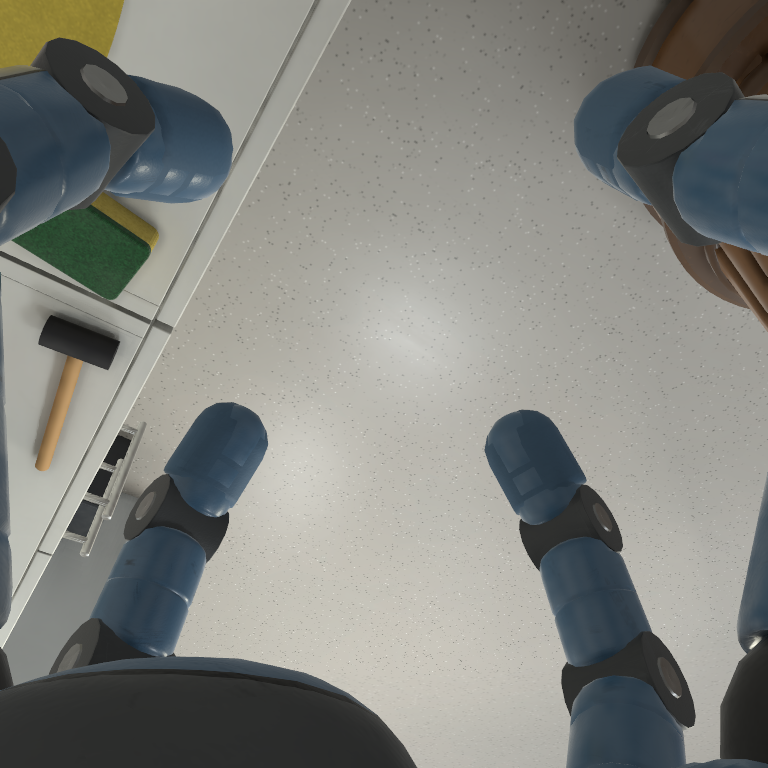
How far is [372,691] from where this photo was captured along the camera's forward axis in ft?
9.081

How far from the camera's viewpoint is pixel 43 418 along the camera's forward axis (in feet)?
2.267

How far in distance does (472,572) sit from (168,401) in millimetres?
1108

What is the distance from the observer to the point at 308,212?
141.3cm

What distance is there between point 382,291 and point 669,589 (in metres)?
1.488

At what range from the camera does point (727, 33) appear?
958 mm

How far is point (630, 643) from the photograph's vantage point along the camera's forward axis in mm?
157

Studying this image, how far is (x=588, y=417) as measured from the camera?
177.8cm

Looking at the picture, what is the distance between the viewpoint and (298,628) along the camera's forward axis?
8.080ft

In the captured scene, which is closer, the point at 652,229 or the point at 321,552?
the point at 652,229

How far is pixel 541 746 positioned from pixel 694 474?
181.0 centimetres

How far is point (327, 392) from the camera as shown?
173.2 cm

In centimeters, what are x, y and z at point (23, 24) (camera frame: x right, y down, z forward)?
(-23.7, -23.6, 45.6)

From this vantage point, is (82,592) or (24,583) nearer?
(24,583)

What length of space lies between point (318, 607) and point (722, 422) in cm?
141.0

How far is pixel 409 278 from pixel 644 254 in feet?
1.640

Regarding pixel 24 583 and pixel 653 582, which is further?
pixel 653 582

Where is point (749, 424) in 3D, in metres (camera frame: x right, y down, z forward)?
(0.942, 0.104, 1.788)

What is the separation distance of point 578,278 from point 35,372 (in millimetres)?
1160

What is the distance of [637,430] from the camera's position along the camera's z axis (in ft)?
5.927

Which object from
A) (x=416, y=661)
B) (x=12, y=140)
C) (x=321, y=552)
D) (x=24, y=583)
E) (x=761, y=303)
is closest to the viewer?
(x=12, y=140)

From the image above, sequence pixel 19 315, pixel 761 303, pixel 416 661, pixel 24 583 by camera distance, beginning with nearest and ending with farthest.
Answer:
pixel 19 315 < pixel 24 583 < pixel 761 303 < pixel 416 661

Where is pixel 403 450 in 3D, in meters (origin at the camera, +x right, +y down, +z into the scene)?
(0.052, 0.179, 1.865)
